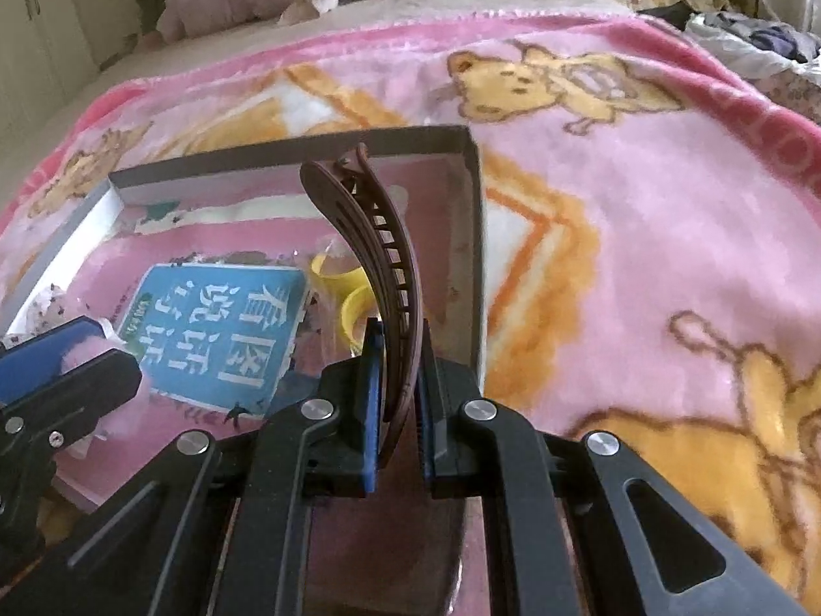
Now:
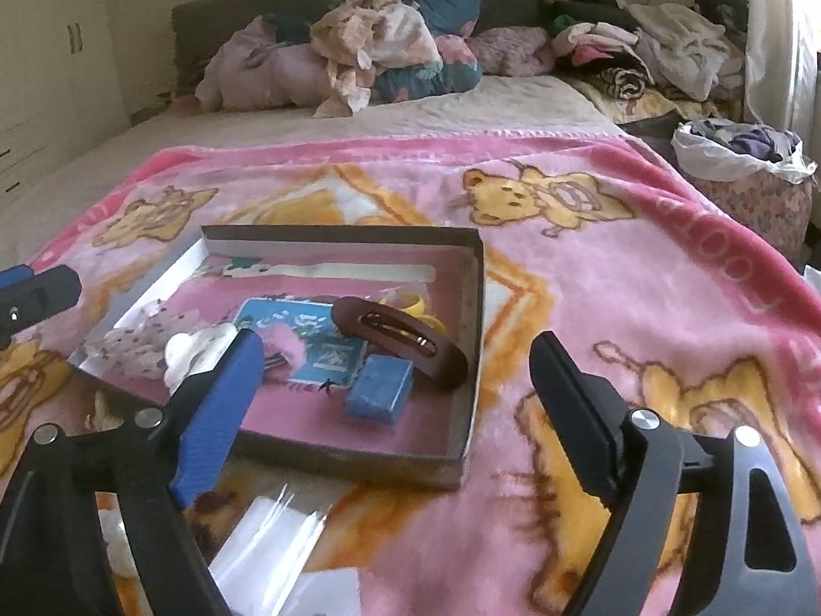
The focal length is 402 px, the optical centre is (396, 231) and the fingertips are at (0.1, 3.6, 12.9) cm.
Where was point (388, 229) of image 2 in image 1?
[342, 136]
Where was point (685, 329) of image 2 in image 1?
[786, 283]
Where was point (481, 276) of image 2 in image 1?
[477, 200]
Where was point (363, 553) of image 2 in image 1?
out of view
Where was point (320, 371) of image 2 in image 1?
[227, 387]
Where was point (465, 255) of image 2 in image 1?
[452, 168]
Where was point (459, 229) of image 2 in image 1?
[441, 127]
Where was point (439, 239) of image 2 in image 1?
[414, 145]
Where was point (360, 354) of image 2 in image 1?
[284, 354]
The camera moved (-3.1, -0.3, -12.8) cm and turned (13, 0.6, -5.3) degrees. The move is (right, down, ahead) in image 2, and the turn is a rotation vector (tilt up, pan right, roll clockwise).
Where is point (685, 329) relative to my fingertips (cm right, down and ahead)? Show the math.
Match in image 1: (786, 283)
Lens distortion: too large to triangulate
Depth ≈ 24.8 cm
Right of the camera ≈ 22.7 cm
Down from the camera ≈ 7.7 cm
From the fingertips = (right, down, depth) - fingertips = (22.7, 7.7, 24.8) - (0.1, 3.6, 12.9) = (22.6, 4.1, 11.9) cm
Between the fingers? no
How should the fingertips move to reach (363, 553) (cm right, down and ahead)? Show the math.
Match in image 1: out of view, so can't triangulate
Depth ≈ 15.2 cm
Right of the camera ≈ -1.6 cm
Down from the camera ≈ 16.1 cm
From the fingertips = (right, down, depth) - fingertips = (-1.6, 16.1, 15.2) - (0.1, 3.6, 12.9) = (-1.7, 12.5, 2.3) cm
Between the fingers? no
